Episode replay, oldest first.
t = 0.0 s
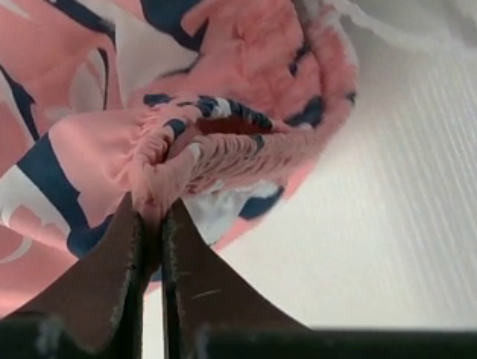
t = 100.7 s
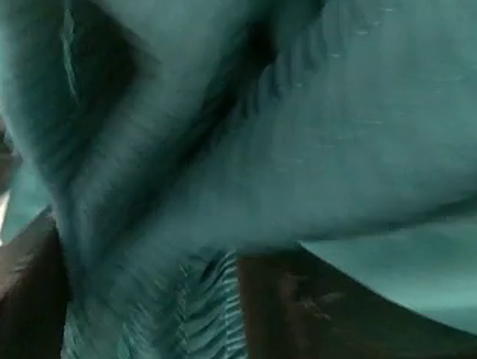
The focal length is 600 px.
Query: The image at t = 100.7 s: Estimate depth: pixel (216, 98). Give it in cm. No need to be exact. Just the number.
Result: 11
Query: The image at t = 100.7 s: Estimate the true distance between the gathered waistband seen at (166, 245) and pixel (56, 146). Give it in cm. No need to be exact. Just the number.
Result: 3
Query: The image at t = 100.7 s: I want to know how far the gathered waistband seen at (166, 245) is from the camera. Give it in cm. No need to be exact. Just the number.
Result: 12
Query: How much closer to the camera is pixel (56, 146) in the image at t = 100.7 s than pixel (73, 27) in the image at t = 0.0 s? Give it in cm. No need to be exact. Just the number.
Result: 22
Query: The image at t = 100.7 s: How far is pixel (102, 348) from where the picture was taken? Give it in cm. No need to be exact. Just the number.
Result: 13
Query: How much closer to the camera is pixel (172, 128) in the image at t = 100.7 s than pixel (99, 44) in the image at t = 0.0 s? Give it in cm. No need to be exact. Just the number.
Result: 22
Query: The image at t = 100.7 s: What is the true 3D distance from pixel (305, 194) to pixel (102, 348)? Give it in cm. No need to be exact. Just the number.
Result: 6
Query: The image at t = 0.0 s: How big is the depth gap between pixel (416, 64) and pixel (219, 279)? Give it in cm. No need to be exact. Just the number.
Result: 14
